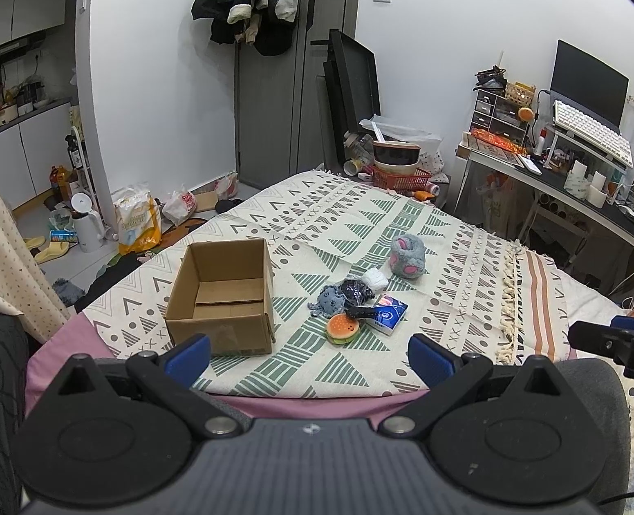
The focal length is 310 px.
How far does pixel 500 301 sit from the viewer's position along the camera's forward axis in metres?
0.59

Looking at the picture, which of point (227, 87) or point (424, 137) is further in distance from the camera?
point (227, 87)

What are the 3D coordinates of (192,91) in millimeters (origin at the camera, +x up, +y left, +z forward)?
(917, 674, 1393)

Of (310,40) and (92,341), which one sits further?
(310,40)

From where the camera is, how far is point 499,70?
83.8 cm

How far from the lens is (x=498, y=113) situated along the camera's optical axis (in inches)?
34.74

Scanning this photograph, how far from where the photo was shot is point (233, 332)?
0.42 metres

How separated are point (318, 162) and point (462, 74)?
90.3cm

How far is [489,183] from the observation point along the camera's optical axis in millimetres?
1054

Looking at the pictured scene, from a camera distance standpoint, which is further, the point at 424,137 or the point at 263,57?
the point at 263,57

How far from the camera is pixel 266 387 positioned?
15.81 inches

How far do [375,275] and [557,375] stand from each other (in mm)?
516

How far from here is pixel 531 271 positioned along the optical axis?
66.8 cm

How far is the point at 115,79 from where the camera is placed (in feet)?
3.22

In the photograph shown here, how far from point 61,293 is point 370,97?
1.65 meters

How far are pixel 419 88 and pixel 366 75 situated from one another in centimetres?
23.4

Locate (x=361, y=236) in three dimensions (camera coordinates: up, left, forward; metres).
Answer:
(0.053, -0.109, 0.751)

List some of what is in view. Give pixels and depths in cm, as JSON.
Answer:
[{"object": "open brown cardboard box", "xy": [225, 295], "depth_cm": 56.5}, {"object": "patterned bedspread", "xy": [456, 251], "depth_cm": 70.7}]
